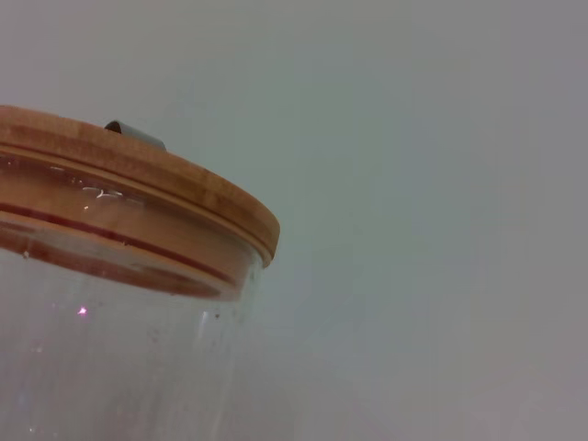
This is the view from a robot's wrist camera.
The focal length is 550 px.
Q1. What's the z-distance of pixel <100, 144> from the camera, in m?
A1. Around 0.177 m.

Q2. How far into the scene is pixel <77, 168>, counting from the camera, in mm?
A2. Roughly 176 mm.

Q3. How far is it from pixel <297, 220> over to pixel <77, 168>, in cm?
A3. 19.9 cm or so.

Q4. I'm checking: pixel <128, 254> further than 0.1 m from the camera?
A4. Yep.

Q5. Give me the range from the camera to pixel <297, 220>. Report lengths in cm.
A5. Maybe 36.3 cm.

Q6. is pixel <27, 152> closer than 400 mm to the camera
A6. Yep.

